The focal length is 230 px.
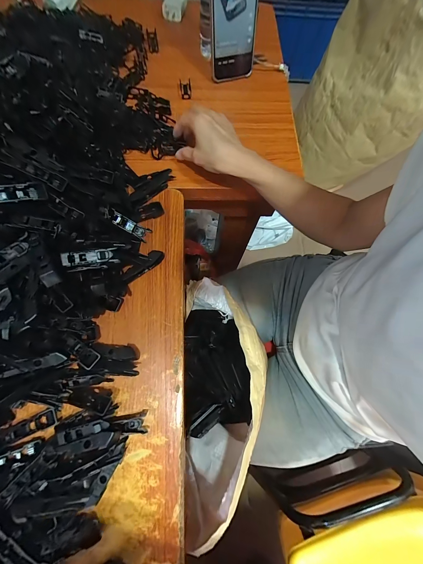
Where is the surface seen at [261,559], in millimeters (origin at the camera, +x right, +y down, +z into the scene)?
(138, 768, 642)

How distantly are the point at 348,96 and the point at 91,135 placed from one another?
0.711 metres

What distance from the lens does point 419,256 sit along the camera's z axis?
0.616 ft

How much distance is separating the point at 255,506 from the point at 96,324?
77.4 cm

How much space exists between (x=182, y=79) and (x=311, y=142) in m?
0.526

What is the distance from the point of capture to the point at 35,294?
10.12 inches

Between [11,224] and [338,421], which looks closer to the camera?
[11,224]

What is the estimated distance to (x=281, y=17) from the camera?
44.36 inches

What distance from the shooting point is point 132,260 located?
0.296 meters

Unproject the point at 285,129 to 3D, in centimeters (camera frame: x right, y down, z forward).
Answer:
(13.2, -27.1, 41.1)

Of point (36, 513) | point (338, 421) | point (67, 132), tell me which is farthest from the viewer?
point (338, 421)

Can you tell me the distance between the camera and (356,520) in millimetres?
413

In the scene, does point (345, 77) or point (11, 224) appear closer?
point (11, 224)

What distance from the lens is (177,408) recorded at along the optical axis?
0.282m

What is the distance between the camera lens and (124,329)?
0.994 ft

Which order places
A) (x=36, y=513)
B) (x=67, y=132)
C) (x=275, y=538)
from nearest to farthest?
(x=36, y=513), (x=67, y=132), (x=275, y=538)

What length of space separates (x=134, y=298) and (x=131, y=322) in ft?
0.109

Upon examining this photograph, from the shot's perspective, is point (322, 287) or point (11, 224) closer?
point (11, 224)

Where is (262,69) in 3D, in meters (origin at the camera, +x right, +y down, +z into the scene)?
(0.097, -0.409, 0.445)

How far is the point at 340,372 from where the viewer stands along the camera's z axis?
0.291 meters

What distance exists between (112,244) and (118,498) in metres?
0.285

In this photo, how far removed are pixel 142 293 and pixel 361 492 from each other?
0.632 metres

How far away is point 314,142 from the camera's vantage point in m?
0.767
